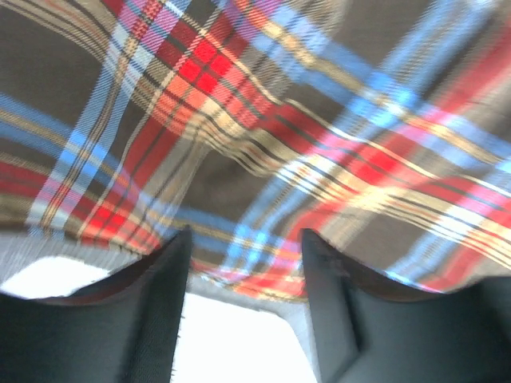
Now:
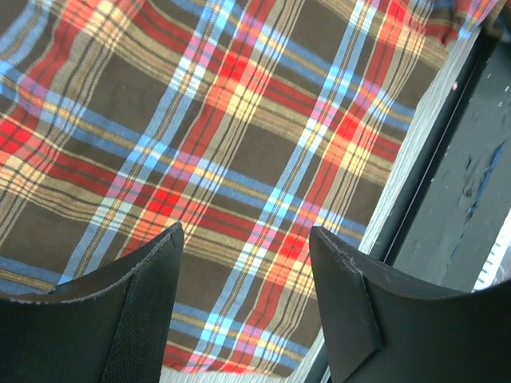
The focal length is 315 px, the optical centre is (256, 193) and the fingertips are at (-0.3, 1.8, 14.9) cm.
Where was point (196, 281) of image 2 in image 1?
[381, 242]
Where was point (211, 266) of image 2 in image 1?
[404, 229]
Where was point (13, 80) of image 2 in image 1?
out of view
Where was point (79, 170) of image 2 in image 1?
[280, 118]
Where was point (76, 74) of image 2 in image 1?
out of view
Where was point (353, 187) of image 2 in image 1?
out of view
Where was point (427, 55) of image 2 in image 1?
out of view
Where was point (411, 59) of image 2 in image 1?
out of view
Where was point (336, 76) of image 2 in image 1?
out of view
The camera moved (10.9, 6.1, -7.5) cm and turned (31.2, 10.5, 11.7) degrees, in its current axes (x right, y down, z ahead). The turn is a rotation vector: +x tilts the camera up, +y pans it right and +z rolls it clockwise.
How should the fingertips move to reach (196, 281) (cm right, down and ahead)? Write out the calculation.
Match in image 1: (381, 242)
Lens distortion: small
Without the rotation = (381, 242) rotated by (-31.2, -10.5, -11.7) degrees = (367, 416)
Parallax in x = 367 - 196 = 171 px
Pixels from centre = 367 - 256 = 111 px
Depth = (focal length × move right - pixels from centre × move ahead) / parallax = (315 × 10.9 - 111 × (-7.5)) / 171 = (3433.5 - (-832.5)) / 171 = 4266 / 171 = 24.9 cm
Right of the camera = (x - centre x) × depth / focal length = (196 - 256) × 24.9 / 315 = -4.7 cm
Down from the camera = (y - centre y) × depth / focal length = (281 - 193) × 24.9 / 315 = 7.0 cm
From the fingertips = (right, down, depth) - fingertips = (-4.7, 7.0, 24.9) - (-0.3, 1.8, 14.9) = (-4.4, 5.2, 10.0) cm
Between the fingers? no
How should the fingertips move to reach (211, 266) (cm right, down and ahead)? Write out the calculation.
Match in image 1: (404, 229)
Lens distortion: small
Without the rotation = (404, 229) rotated by (-31.2, -10.5, -11.7) degrees = (384, 390)
Parallax in x = 384 - 211 = 173 px
Pixels from centre = 384 - 256 = 128 px
Depth = (focal length × move right - pixels from centre × move ahead) / parallax = (315 × 10.9 - 128 × (-7.5)) / 173 = (3433.5 - (-960)) / 173 = 4393.5 / 173 = 25.4 cm
Right of the camera = (x - centre x) × depth / focal length = (211 - 256) × 25.4 / 315 = -3.6 cm
Down from the camera = (y - centre y) × depth / focal length = (266 - 193) × 25.4 / 315 = 5.9 cm
From the fingertips = (right, down, depth) - fingertips = (-3.6, 5.9, 25.4) - (-0.3, 1.8, 14.9) = (-3.3, 4.1, 10.5) cm
Between the fingers? no
